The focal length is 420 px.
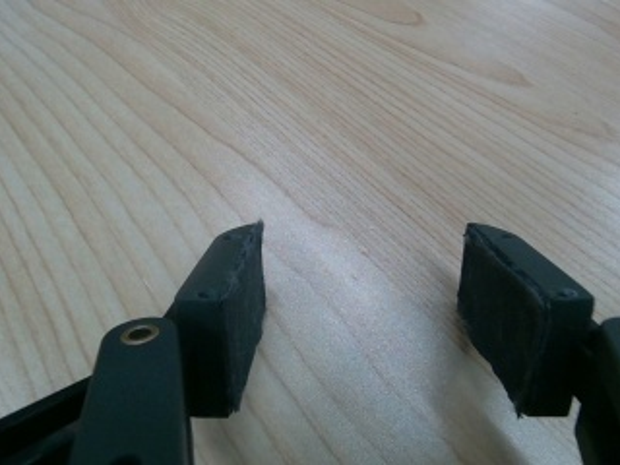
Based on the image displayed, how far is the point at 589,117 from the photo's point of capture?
5.47 inches

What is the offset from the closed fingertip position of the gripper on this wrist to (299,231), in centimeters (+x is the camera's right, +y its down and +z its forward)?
(-1.7, -0.7, 0.9)

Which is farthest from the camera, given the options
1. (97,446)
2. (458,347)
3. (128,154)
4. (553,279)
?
(128,154)

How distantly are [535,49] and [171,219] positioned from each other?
5.83 inches

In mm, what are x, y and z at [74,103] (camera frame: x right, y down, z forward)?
(-83, -46, 152)

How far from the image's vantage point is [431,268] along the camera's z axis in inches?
4.44

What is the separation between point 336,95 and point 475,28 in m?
0.069

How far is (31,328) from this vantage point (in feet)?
0.359

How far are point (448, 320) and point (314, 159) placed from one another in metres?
0.063

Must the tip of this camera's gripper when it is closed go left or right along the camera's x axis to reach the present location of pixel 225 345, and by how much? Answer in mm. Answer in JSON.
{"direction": "left", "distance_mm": 27}

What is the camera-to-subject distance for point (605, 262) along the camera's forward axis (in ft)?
0.365

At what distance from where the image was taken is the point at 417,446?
9.1 cm

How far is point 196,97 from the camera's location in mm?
151

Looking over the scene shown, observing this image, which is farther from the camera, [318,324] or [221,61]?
[221,61]

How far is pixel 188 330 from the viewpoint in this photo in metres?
0.067

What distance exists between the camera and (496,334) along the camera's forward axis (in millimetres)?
77

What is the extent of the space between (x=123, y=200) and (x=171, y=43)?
0.075 metres

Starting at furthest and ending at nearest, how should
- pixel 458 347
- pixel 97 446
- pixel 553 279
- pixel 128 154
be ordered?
pixel 128 154 → pixel 458 347 → pixel 553 279 → pixel 97 446

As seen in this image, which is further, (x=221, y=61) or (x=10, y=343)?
(x=221, y=61)

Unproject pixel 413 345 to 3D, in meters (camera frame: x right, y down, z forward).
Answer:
(0.025, 0.028, 0.102)

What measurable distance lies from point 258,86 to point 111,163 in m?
0.057

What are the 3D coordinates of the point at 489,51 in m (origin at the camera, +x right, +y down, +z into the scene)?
(0.069, -0.070, 0.159)

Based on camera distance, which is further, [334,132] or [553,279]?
[334,132]

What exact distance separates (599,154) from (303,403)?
4.71 inches

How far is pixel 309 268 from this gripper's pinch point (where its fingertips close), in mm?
15

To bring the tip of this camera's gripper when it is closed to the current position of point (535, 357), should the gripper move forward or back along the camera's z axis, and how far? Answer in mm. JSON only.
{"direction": "back", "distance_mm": 46}

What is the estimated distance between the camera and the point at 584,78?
14.9cm
